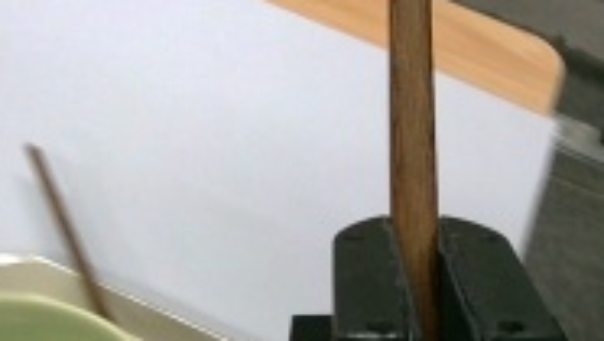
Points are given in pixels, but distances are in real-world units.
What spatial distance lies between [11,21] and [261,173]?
162 mm

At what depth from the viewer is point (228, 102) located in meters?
0.37

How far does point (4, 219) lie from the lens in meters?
0.31

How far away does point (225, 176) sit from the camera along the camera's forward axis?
0.34 meters

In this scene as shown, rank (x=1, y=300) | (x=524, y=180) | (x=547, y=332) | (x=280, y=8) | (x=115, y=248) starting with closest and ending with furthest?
1. (x=547, y=332)
2. (x=1, y=300)
3. (x=115, y=248)
4. (x=524, y=180)
5. (x=280, y=8)

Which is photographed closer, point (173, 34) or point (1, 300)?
point (1, 300)

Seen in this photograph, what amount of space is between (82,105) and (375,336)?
31.1 centimetres

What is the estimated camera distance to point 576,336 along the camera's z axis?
101.0cm

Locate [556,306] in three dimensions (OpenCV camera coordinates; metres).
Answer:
(0.389, 0.208, 1.036)

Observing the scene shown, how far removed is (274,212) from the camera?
0.33 meters

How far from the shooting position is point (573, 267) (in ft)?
3.55

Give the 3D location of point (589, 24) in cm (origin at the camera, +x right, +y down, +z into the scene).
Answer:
(60.6, -30.7, 147.3)

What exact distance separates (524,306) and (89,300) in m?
0.23

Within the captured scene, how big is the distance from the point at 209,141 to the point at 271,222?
0.06 m

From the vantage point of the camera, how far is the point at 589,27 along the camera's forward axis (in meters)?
1.47

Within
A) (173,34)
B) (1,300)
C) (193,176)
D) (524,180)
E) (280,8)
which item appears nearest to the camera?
(1,300)

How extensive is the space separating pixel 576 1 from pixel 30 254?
1466 millimetres

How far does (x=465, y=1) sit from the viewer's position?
1.46m

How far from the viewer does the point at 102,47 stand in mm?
387

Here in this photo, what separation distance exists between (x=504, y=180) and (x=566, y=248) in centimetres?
81.8

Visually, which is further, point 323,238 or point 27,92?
point 27,92

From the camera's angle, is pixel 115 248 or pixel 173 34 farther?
pixel 173 34

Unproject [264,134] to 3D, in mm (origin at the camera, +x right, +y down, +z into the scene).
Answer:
(-18, -17, 362)
